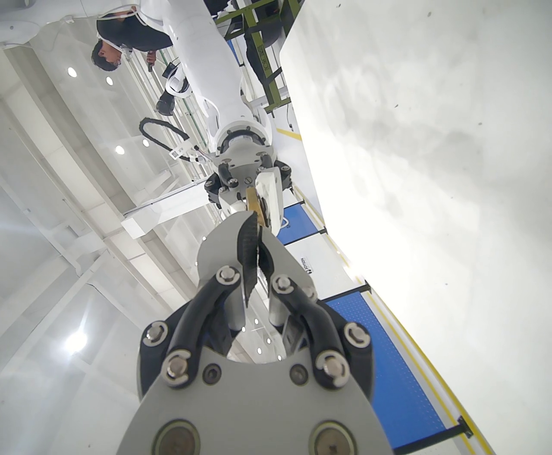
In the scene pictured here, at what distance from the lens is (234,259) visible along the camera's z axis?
9.7 cm

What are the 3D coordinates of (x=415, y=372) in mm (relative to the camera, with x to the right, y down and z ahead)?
(1311, 1217, 1648)

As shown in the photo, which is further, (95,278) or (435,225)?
(95,278)

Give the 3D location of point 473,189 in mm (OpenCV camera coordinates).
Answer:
(179, -34, 162)

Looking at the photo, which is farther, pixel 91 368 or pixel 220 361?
pixel 91 368

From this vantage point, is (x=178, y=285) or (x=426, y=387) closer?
(x=426, y=387)

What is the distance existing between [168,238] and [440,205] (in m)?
5.026

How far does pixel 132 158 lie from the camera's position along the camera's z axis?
4.468m

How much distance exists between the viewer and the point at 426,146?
0.197 m

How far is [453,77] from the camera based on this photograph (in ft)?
0.465

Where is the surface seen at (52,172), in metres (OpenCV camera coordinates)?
(-3.335, -0.912, 3.071)

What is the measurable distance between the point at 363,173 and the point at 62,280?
12.663ft

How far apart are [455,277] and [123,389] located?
13.807 feet

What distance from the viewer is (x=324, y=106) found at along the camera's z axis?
0.393 metres

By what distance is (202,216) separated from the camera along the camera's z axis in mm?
5777

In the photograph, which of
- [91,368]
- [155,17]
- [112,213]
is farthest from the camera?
[112,213]

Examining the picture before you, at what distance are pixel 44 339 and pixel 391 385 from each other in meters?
3.742

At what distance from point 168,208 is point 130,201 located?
830 millimetres

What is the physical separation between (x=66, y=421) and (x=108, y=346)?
3.210 feet

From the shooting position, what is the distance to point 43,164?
116.85 inches

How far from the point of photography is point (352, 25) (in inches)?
8.89

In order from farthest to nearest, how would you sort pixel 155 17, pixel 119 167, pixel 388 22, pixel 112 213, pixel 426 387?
1. pixel 119 167
2. pixel 112 213
3. pixel 426 387
4. pixel 155 17
5. pixel 388 22

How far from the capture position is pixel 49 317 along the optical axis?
92.60 inches
